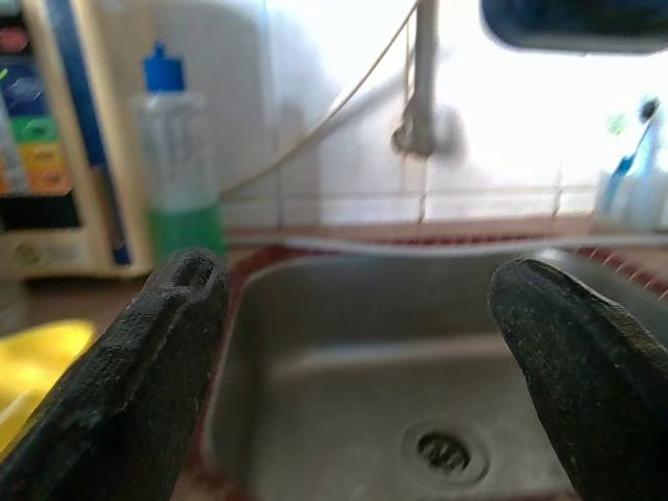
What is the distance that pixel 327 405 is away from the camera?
17.94 inches

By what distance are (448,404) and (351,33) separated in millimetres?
431

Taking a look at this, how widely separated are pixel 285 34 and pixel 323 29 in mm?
43

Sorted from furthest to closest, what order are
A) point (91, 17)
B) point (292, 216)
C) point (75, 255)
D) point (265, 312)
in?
1. point (292, 216)
2. point (265, 312)
3. point (75, 255)
4. point (91, 17)

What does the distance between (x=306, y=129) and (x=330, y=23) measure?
120 mm

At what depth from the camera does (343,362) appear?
500 mm

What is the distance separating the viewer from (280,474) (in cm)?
37.1

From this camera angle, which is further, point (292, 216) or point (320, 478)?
point (292, 216)

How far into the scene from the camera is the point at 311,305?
47.7cm

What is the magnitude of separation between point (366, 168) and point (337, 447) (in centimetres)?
32.2

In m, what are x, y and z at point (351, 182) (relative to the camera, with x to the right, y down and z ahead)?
(0.015, -0.087, 0.531)

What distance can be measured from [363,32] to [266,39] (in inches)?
4.36

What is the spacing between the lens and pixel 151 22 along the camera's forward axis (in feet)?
1.341

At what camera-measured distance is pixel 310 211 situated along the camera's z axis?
53.6 cm

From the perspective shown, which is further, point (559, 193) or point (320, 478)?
point (559, 193)

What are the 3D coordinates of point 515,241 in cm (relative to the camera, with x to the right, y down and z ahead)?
(20.6, -1.1, 48.8)

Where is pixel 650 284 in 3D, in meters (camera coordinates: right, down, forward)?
(0.300, 0.032, 0.398)

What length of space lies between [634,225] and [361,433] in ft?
1.273

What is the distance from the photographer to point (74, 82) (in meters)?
0.302

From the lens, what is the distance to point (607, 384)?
0.212 ft

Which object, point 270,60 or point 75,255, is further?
point 270,60

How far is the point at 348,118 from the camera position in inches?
19.82

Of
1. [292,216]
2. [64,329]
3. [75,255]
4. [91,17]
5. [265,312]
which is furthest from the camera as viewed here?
[292,216]
